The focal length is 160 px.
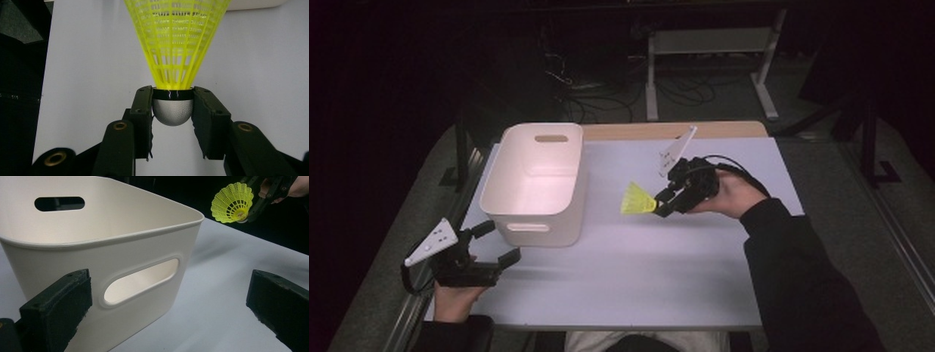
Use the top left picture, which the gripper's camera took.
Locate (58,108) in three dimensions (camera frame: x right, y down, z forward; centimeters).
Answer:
(-13.9, 2.9, 23.9)

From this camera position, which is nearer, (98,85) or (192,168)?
(192,168)

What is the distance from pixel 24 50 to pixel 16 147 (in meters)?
0.19

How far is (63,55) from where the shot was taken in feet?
0.86

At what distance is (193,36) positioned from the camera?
0.08 m

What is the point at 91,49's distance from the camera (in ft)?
0.87

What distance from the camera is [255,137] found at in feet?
0.20

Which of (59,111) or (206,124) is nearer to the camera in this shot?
(206,124)

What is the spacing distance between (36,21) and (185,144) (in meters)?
0.50

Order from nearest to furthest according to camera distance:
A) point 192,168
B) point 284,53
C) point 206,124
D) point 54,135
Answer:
point 206,124 < point 192,168 < point 54,135 < point 284,53

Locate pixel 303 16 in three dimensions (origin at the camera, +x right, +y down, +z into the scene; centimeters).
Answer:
(24.8, -11.8, 26.8)

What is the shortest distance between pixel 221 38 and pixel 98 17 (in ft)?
0.68

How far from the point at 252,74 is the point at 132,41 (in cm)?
19.1

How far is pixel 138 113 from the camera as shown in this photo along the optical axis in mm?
72

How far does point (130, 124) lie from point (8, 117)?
1.007ft

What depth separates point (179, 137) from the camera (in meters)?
0.22

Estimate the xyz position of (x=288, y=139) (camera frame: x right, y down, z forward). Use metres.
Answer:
(0.176, 0.068, 0.213)

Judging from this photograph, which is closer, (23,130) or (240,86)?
(240,86)

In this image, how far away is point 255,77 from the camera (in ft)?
0.79

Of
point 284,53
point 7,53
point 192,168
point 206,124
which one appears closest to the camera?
point 206,124

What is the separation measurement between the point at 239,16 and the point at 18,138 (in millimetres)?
411

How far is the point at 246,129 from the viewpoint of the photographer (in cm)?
6.7

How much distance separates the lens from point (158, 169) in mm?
208
